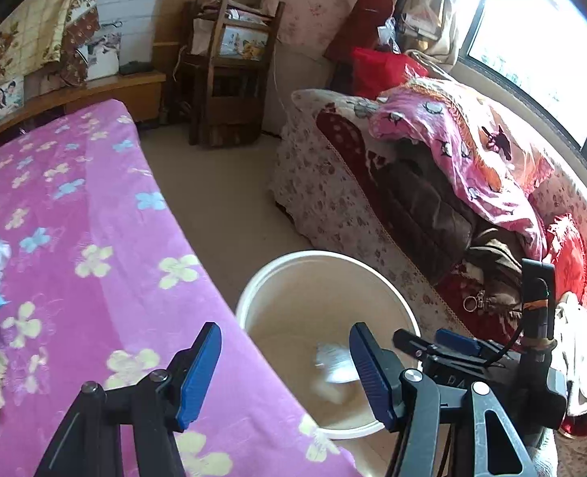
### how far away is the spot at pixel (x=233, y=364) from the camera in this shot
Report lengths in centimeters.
Roughly 15.0 centimeters from the viewpoint.

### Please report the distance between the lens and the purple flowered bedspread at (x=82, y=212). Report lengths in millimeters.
Approximately 196 millimeters.

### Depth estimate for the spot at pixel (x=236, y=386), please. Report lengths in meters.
Its depth is about 0.139 meters.

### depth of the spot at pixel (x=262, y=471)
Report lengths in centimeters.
Estimated at 10.0 centimeters.

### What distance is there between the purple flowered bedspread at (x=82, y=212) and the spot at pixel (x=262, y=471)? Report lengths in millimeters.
~289 millimeters

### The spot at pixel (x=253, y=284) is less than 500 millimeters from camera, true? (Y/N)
Y

